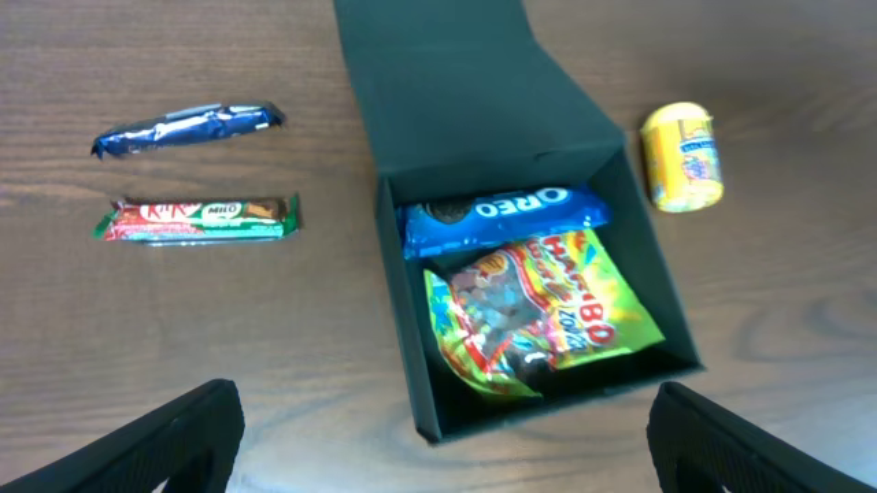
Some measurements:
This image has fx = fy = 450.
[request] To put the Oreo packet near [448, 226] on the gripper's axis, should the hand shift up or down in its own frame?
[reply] down
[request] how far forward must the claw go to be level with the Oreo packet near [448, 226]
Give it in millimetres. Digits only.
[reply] 243
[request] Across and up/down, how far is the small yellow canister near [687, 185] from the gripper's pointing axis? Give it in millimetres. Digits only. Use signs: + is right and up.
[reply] +213, -49
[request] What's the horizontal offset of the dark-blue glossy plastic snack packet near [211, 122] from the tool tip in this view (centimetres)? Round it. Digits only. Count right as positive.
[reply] -18
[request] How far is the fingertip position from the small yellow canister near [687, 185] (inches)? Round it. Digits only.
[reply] 15
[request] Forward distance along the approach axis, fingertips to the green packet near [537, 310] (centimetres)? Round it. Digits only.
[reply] 22
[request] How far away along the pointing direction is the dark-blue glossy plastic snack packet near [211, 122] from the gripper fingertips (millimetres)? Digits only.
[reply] 291
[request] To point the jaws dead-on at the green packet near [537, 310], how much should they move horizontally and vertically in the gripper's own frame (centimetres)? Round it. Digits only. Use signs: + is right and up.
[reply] +7, -12
